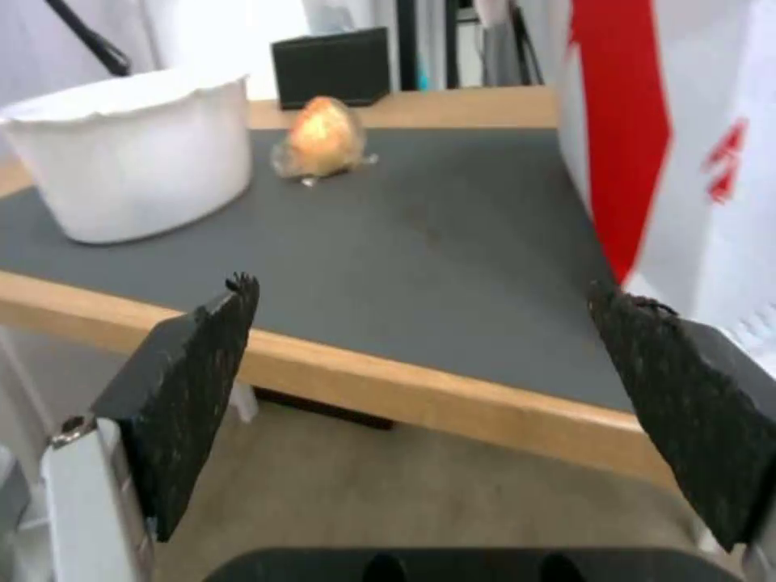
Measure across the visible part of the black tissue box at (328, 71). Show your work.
Physical span: about 22.1 cm
Opposite edges: (276, 78), (388, 64)
Span in pixels = sqrt((388 - 276)^2 + (78 - 64)^2) = 113 px
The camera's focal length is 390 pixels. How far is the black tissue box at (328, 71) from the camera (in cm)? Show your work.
Depth = focal length * physical span / span in pixels = 390 * 22.1 / 113 = 76.3 cm
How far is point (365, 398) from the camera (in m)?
0.238
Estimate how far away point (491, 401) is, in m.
0.206
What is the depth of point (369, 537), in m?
0.962
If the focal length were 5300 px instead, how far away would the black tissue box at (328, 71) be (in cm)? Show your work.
Depth = focal length * physical span / span in pixels = 5300 * 22.1 / 113 = 1036.5 cm
